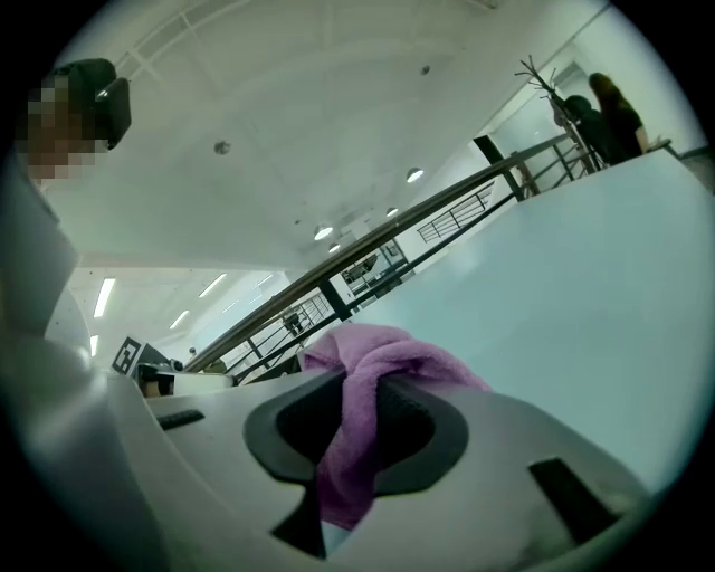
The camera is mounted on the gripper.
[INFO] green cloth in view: NO.
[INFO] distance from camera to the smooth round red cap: Not in view.
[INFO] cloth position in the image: (375, 374)
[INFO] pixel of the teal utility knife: Not found.
